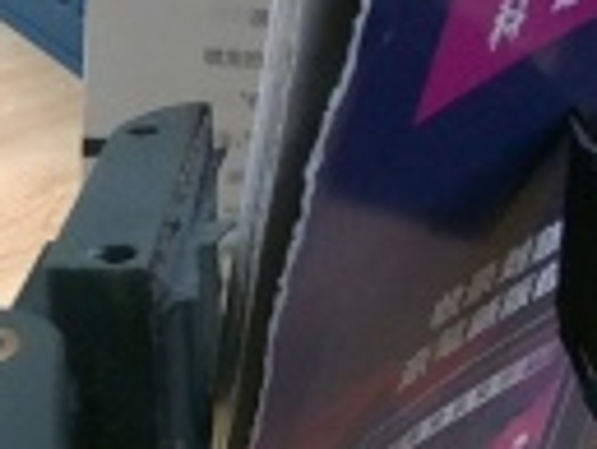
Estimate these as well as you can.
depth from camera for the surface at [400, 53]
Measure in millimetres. Approx. 93 millimetres.
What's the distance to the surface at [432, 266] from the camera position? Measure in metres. Approx. 0.112 metres.
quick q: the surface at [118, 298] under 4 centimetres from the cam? Nope.
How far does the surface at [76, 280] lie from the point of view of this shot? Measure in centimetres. Approx. 7.8 centimetres.
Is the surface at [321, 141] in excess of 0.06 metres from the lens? Yep.
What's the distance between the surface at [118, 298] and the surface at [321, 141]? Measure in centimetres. Approx. 2.6 centimetres.
